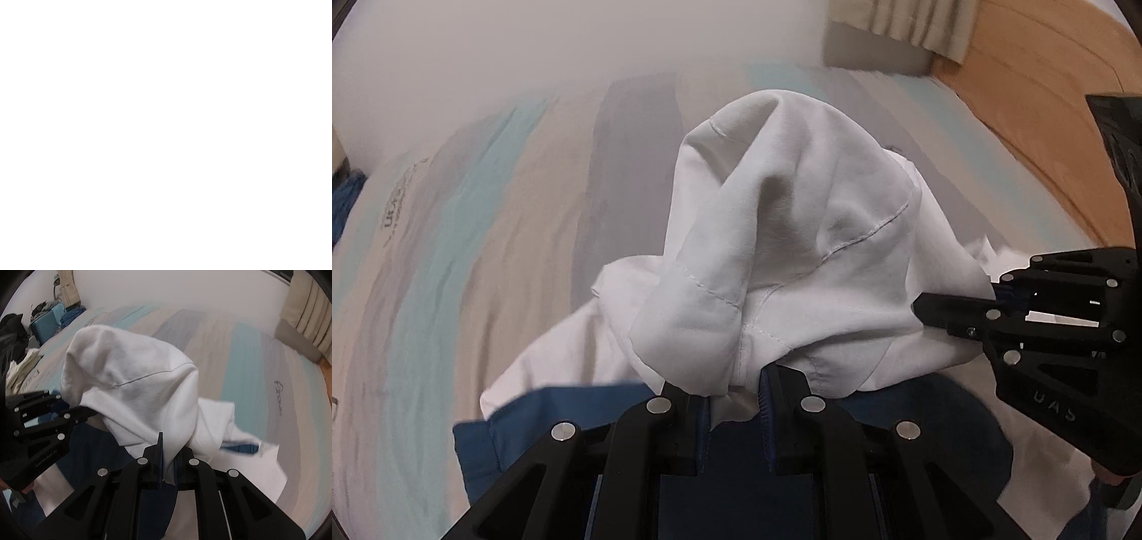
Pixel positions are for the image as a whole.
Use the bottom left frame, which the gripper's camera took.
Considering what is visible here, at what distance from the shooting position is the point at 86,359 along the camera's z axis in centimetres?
8.6

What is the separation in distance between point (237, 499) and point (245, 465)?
0.505ft

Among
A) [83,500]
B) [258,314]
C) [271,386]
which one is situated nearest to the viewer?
[83,500]

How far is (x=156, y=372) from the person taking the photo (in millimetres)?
85

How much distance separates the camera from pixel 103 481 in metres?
0.052

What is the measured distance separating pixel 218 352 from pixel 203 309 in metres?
0.382

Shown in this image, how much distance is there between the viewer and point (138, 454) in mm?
115

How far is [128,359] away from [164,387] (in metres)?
0.034

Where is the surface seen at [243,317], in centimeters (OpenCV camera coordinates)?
(38.3, -45.0, 45.7)

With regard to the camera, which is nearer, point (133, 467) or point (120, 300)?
point (133, 467)

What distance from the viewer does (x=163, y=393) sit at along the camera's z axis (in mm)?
91

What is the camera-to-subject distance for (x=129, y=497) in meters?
0.044

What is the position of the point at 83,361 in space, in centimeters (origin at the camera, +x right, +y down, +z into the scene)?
(-7.2, -3.8, 8.6)

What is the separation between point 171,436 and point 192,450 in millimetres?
22

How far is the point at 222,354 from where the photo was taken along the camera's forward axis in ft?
1.113

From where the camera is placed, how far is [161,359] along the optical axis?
8.8 centimetres

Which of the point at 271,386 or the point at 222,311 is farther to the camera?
the point at 222,311
